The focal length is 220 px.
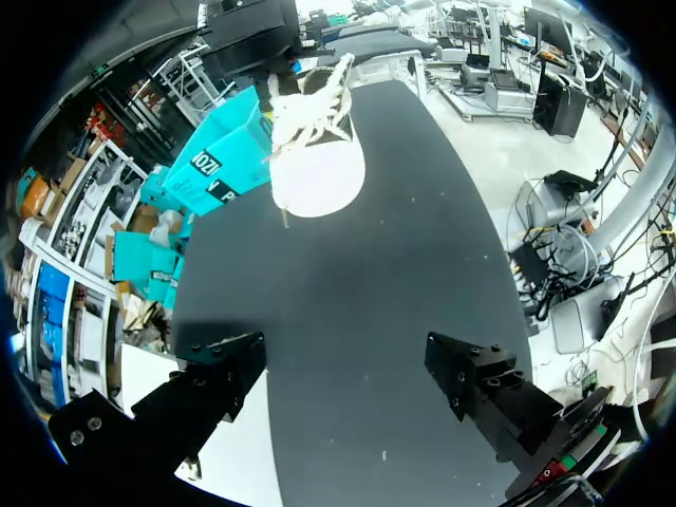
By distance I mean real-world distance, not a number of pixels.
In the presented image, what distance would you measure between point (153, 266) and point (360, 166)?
1.451 metres

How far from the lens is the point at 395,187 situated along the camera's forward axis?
363 millimetres

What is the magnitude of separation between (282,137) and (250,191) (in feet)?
1.154

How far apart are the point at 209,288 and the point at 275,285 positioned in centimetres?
17.6

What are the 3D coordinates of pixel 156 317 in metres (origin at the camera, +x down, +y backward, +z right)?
(0.428, -1.177, -1.381)

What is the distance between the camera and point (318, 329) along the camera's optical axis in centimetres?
30.3

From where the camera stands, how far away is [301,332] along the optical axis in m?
0.308

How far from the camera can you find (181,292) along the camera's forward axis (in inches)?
17.27

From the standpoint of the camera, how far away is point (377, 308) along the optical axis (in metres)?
0.290

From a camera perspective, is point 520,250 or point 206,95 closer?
point 520,250

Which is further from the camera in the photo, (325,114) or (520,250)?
(520,250)

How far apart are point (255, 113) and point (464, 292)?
19.76 inches

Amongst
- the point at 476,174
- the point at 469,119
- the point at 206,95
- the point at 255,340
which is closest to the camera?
the point at 255,340

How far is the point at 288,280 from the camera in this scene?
35.2 centimetres

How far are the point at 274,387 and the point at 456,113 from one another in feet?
6.954

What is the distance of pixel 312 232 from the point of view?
0.376 m

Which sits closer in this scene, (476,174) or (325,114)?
(325,114)

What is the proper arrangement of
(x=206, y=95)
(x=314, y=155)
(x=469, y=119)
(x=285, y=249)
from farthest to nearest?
(x=206, y=95)
(x=469, y=119)
(x=285, y=249)
(x=314, y=155)

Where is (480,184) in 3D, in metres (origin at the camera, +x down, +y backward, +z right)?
(-0.454, -1.118, 0.822)

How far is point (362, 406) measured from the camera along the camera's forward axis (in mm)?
241

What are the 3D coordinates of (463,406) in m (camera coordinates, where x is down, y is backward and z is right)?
(0.055, -0.062, 0.045)

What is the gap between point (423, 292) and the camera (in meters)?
0.281

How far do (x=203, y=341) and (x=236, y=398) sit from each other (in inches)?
15.37
